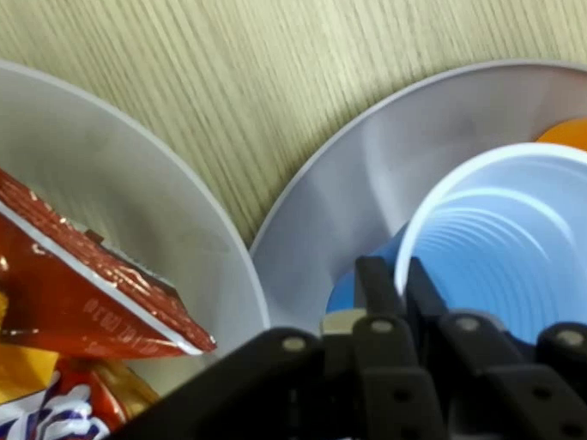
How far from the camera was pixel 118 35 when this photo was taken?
25.5 centimetres

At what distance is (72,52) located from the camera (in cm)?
25.3

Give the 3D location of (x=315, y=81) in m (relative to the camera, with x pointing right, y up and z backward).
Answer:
(0.009, 0.060, -0.274)

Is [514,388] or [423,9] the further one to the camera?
[423,9]

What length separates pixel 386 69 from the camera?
279mm

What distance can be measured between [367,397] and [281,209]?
0.183m

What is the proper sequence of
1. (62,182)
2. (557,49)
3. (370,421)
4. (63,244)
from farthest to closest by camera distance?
(557,49), (62,182), (63,244), (370,421)

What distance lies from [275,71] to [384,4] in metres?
0.055

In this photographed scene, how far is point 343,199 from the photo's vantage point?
283 millimetres

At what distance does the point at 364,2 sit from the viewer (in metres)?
0.272

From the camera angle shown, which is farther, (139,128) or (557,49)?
(557,49)

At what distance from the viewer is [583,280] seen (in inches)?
7.92

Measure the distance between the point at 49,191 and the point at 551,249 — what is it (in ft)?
0.622

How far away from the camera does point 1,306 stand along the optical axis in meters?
0.170

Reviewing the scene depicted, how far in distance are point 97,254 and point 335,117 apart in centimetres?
13.5

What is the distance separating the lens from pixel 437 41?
0.281 metres

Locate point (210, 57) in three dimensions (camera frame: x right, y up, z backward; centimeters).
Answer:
(-3.5, 6.8, -26.4)

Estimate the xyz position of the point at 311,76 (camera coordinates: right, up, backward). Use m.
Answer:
(0.007, 0.062, -0.273)

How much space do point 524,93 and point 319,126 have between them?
95 millimetres

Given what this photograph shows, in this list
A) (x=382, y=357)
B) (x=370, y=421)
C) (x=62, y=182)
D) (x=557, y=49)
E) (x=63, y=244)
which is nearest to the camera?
(x=370, y=421)

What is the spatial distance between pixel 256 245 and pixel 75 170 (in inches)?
3.23

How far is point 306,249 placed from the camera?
0.283 meters

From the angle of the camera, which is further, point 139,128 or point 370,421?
point 139,128
